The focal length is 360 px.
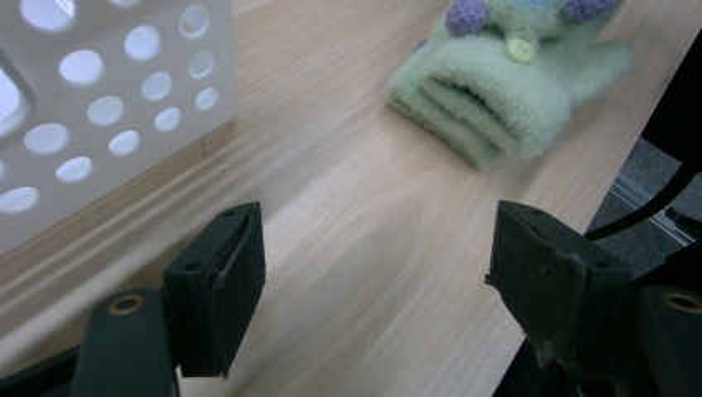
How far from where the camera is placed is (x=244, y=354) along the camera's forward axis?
4.20 inches

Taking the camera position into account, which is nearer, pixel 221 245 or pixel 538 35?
pixel 221 245

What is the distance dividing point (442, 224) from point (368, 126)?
5.4cm

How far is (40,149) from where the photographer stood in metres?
0.089

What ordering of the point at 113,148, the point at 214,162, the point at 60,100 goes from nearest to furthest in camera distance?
the point at 60,100, the point at 113,148, the point at 214,162

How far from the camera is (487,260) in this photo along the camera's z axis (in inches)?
5.50

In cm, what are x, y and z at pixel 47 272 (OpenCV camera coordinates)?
(-9.0, 2.2, 10.6)

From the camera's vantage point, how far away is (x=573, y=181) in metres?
0.170

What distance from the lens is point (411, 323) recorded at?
0.400 ft

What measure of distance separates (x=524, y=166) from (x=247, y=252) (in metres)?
0.139

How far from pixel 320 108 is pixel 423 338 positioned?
102 millimetres

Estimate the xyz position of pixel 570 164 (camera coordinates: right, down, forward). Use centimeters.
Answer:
(10.9, -1.6, 17.5)

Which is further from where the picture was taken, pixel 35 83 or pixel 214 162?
pixel 214 162

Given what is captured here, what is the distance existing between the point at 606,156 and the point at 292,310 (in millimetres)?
176

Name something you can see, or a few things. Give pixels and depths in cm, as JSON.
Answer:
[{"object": "mitten", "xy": [495, 91], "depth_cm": 12.9}]

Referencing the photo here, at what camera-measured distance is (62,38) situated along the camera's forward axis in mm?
74

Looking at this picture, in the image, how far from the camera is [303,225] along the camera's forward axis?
130mm

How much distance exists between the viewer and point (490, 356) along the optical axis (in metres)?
0.122
